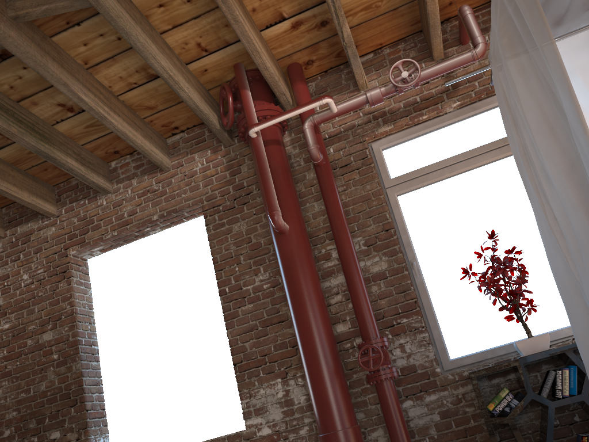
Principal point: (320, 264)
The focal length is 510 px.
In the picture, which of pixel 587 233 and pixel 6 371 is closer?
pixel 587 233

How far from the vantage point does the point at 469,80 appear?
3699 mm

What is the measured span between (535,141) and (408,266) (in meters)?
1.87

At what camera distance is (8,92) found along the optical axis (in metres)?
3.49

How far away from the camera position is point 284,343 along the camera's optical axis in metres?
3.64

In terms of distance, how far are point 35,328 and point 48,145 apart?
5.15 feet

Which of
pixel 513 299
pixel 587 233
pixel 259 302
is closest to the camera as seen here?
pixel 587 233

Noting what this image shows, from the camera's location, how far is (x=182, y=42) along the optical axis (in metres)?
3.45

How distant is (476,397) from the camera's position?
3.20m

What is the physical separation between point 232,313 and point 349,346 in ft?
3.08

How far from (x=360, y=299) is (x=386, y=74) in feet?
5.92

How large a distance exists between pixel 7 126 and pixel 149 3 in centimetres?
129

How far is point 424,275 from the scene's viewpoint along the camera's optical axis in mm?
3565

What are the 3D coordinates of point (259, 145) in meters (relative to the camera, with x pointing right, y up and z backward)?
(-0.43, 0.83, -3.53)

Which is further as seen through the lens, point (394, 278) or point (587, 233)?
point (394, 278)

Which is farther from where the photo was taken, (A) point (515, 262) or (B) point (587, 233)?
(A) point (515, 262)

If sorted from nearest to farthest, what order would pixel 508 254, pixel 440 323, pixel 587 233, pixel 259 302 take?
1. pixel 587 233
2. pixel 508 254
3. pixel 440 323
4. pixel 259 302

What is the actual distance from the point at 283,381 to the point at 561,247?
2.24 metres

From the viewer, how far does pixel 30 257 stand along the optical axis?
449 cm

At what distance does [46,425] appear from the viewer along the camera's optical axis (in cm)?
405

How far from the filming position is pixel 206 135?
13.9ft

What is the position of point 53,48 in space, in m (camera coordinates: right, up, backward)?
(-1.67, 1.35, -3.18)

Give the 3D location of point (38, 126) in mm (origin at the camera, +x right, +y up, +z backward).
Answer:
(-2072, 1013, -3727)
